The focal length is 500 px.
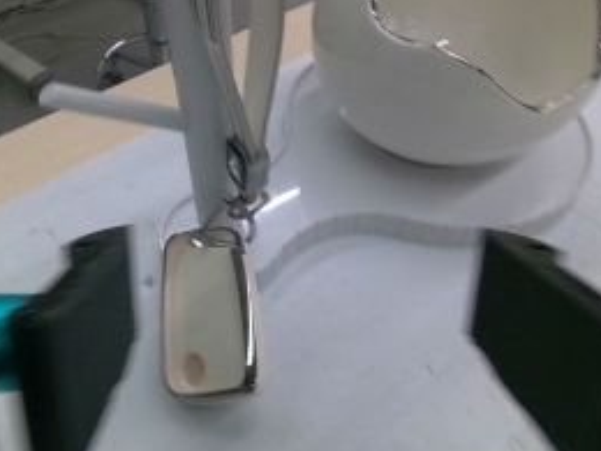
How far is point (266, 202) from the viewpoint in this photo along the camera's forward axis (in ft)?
0.801

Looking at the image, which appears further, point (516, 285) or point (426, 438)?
point (426, 438)

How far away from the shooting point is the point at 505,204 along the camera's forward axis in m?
0.253

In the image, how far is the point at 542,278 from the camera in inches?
3.29

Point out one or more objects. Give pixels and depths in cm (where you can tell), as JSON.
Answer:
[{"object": "grey strap", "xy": [260, 86]}, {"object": "white key fob", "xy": [209, 313], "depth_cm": 20.0}, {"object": "white egg-shaped bowl", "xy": [458, 63], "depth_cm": 19.4}]

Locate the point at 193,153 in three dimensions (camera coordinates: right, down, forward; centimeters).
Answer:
(-4.0, -2.7, 18.5)

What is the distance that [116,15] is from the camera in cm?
165.4

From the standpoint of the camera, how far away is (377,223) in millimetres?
248

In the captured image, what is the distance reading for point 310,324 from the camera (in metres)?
0.217

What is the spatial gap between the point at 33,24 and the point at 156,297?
5.709ft

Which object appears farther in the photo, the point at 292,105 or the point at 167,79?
the point at 167,79

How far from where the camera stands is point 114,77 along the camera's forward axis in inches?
55.36

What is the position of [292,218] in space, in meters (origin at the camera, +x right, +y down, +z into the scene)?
(-0.004, -0.003, 0.239)

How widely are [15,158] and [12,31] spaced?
1.580 metres

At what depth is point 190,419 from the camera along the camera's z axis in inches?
7.33

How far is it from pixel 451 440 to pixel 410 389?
0.023m

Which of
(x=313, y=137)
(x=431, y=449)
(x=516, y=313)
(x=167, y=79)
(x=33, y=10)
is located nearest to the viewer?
(x=516, y=313)
